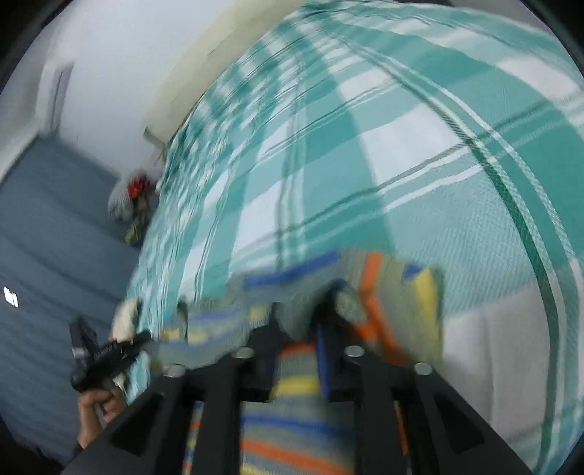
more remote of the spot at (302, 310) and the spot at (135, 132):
spot at (135, 132)
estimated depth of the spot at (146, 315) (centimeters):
45.7
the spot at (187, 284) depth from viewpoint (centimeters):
31.4
